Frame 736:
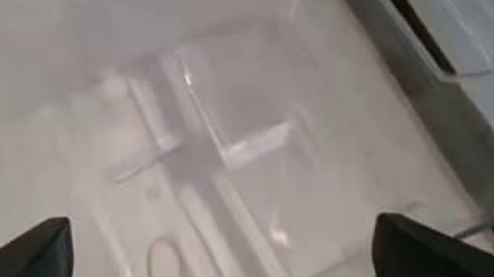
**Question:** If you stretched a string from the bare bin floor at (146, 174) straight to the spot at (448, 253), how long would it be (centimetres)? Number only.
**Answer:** 20.6

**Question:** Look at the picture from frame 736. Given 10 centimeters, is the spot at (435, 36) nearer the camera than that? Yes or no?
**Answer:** No.

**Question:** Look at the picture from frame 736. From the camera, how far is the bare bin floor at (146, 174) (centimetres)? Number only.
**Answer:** 27.9

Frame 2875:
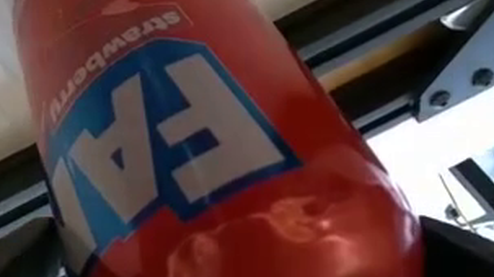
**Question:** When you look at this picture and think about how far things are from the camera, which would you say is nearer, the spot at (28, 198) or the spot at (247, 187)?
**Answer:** spot at (247, 187)

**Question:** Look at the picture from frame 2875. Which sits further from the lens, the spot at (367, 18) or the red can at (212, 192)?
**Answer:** spot at (367, 18)

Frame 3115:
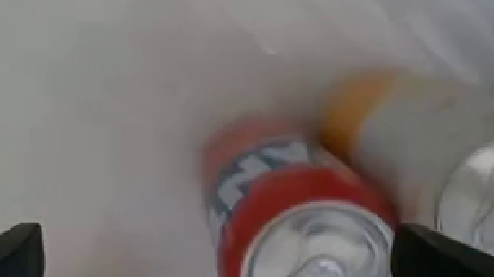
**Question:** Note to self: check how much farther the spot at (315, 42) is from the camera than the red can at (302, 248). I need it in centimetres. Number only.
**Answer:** 10.5

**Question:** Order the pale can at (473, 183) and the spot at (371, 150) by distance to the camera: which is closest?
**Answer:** pale can at (473, 183)

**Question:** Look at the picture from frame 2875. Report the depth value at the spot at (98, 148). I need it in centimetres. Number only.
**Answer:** 9.8

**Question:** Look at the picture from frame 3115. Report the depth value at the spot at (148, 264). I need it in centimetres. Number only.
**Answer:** 30.7

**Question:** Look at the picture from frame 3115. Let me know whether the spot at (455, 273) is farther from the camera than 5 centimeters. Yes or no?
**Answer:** Yes.

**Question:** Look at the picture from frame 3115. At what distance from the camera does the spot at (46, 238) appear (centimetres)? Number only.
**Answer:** 29.3

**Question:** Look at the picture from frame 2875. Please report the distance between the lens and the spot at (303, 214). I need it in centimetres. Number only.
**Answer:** 8.4

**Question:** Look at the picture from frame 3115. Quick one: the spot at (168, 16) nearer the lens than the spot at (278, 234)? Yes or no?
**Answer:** No.

